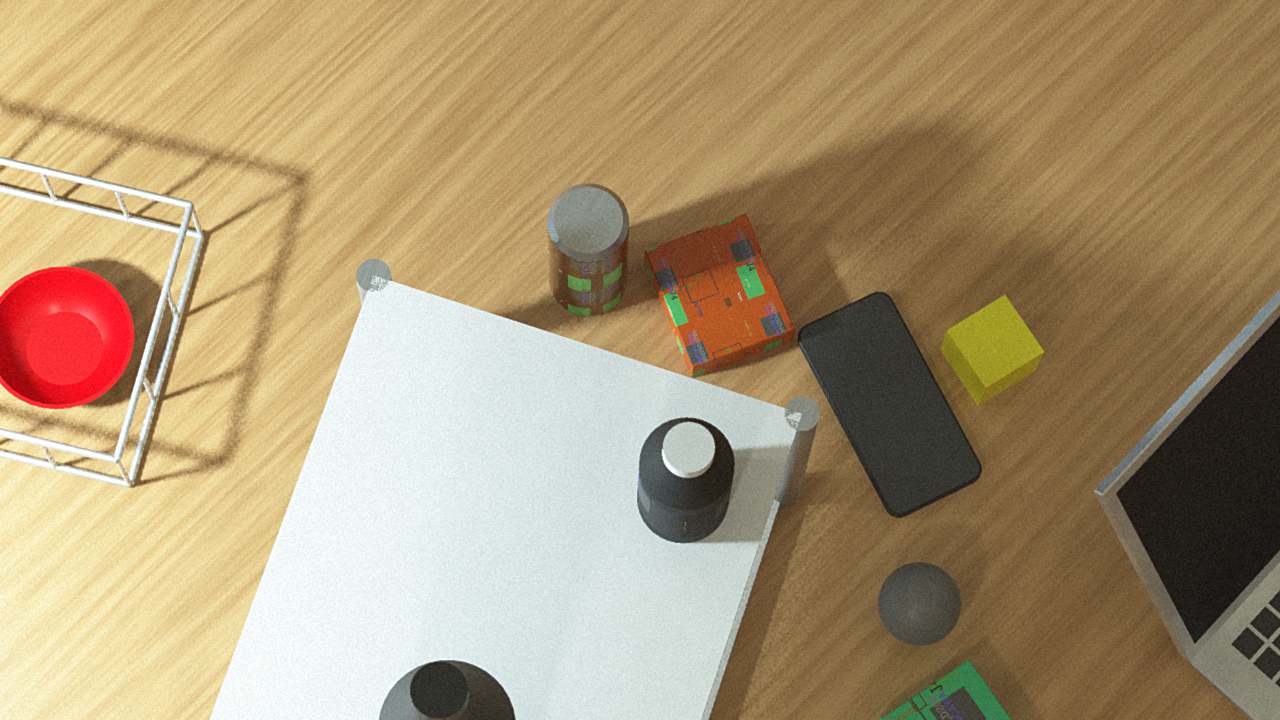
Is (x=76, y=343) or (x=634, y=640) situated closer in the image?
(x=634, y=640)

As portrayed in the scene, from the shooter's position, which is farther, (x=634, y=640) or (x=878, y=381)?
(x=878, y=381)

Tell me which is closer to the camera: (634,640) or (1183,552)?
(634,640)

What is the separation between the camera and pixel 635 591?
2.152 meters

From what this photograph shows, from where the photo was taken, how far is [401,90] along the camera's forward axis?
245.4 cm

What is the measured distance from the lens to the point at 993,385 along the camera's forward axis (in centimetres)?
236.3

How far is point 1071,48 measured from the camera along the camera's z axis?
247.0 centimetres

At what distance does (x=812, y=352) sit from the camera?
2399mm

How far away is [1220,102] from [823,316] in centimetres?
32.1

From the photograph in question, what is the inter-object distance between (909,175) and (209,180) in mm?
482

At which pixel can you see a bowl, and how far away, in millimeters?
(63,337), 2398 millimeters

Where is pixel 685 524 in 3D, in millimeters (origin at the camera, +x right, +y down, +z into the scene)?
(27, 98, 2111)

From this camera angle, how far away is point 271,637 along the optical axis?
7.025 ft

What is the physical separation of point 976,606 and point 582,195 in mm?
382

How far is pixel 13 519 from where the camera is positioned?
236.7 centimetres

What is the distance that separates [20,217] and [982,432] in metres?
0.672

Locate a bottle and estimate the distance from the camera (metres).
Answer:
[685, 479], 2.059 metres

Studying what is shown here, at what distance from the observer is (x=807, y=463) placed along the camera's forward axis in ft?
7.507

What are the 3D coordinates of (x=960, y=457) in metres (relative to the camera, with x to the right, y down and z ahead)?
(0.215, 0.066, 2.381)
